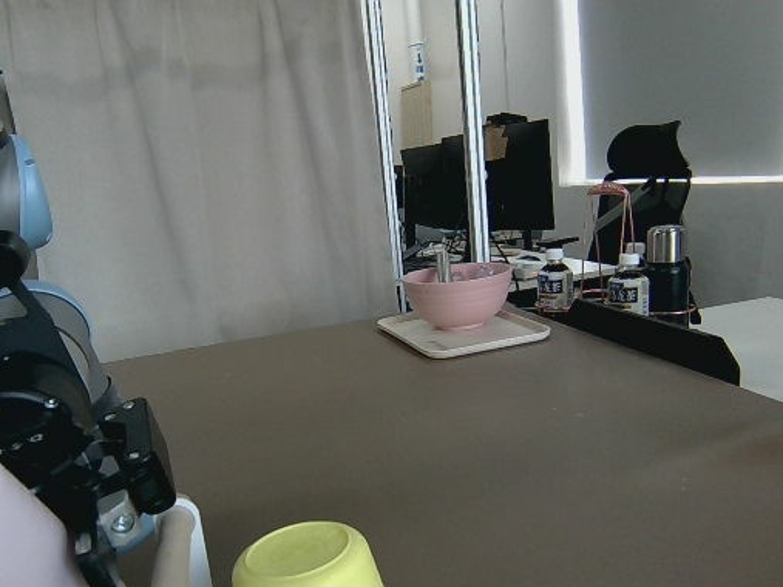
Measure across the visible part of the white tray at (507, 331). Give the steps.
Physical span ~ 26.0 cm
Edges: (393, 335), (549, 333)
Span in the image = sqrt((549 - 393)**2 + (335 - 333)**2) = 156 px
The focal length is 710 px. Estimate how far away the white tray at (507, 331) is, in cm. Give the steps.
Distance = focal length * physical span / span in the image = 710 * 26.0 / 156 = 118.3 cm
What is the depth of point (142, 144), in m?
1.881
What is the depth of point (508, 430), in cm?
80.9
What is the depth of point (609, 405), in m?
0.843
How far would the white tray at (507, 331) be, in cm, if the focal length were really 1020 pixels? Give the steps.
Distance = focal length * physical span / span in the image = 1020 * 26.0 / 156 = 170.0 cm
